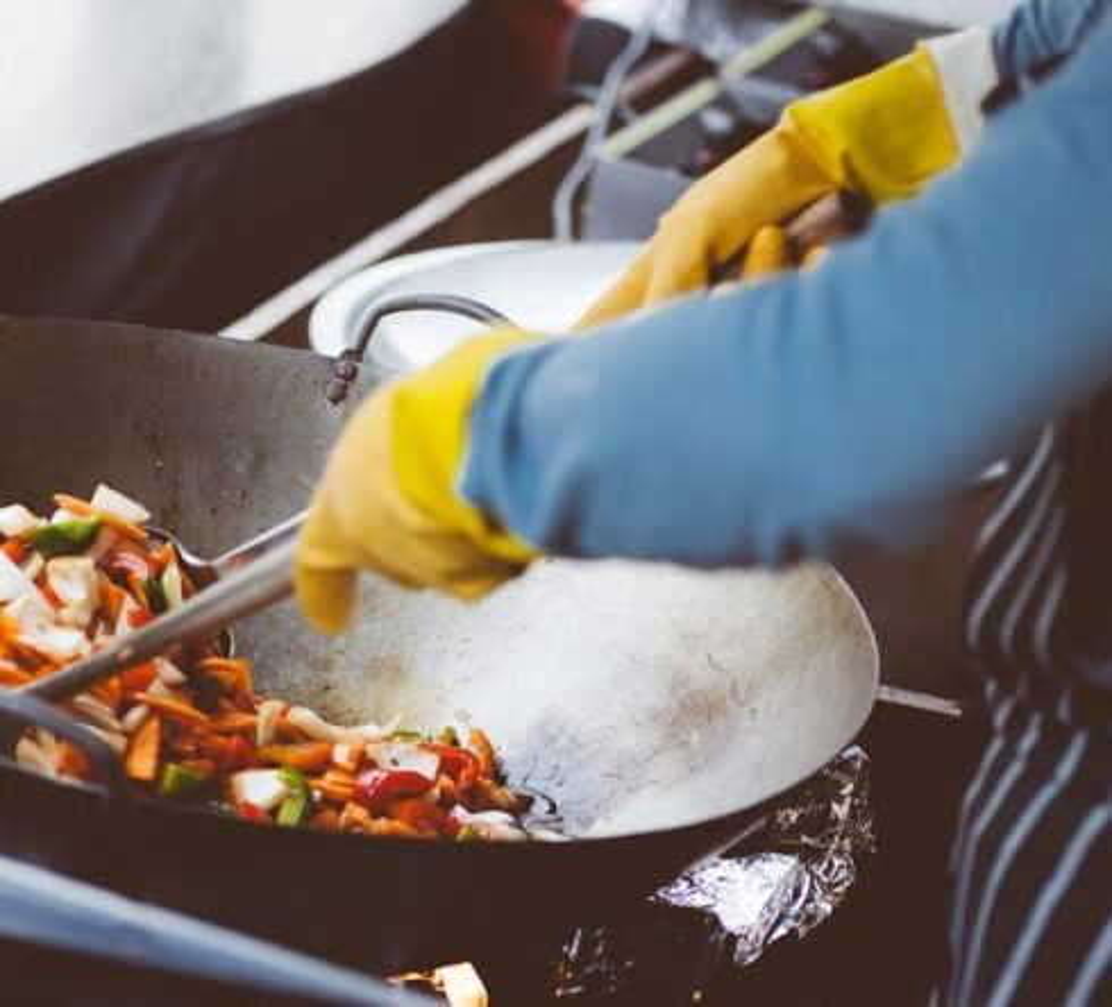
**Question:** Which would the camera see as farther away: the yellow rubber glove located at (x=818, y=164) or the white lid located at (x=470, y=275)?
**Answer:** The white lid.

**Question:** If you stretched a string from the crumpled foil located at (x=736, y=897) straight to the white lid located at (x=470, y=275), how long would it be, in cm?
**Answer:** Approximately 51.2 centimetres.

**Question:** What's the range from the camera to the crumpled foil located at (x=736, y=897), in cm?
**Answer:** Approximately 138.0 centimetres.

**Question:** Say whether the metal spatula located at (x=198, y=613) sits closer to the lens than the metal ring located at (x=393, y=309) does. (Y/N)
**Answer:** Y.

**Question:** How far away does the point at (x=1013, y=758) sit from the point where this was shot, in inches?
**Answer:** Approximately 44.9 inches.

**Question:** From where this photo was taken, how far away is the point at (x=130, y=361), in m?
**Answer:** Approximately 1.426 metres.

